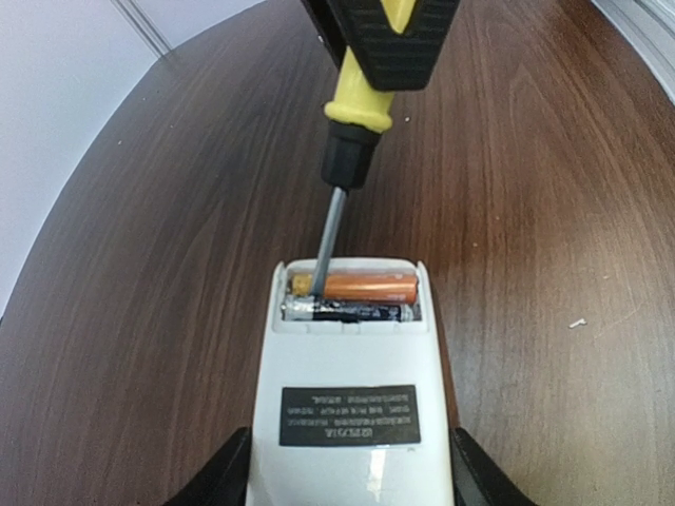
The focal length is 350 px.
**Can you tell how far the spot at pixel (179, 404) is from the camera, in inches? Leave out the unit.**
5.9

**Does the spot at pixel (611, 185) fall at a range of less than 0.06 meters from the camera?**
no

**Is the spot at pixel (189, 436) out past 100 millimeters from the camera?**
yes

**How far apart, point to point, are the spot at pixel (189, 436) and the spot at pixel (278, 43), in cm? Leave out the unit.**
36.3

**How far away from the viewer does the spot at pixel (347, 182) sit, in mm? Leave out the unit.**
96

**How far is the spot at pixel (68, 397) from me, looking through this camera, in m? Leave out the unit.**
0.188

